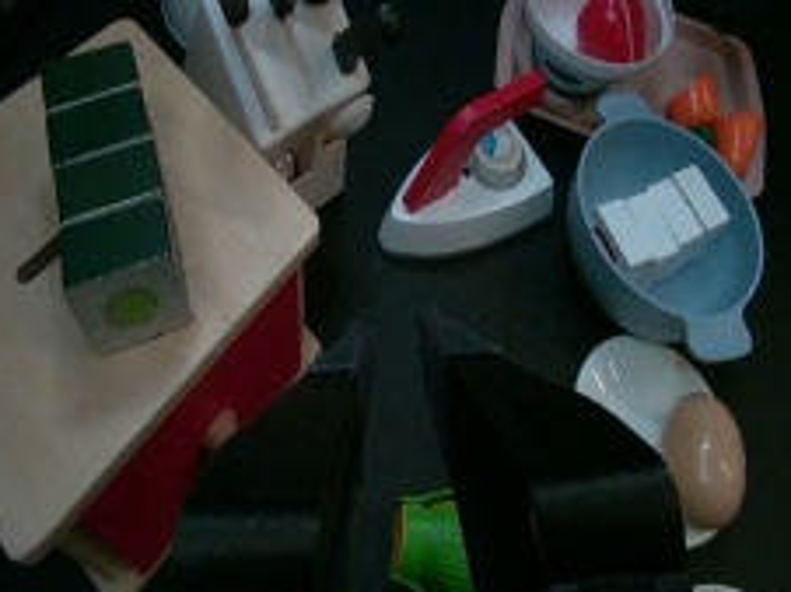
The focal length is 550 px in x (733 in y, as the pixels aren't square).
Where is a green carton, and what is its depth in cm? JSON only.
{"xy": [103, 190], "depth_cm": 20.2}
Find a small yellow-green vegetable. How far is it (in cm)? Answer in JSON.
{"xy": [435, 537], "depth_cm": 26.3}
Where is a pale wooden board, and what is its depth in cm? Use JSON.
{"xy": [19, 394], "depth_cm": 21.0}
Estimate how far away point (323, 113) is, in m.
0.290
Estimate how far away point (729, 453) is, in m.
0.272
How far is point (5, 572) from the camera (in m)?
0.285
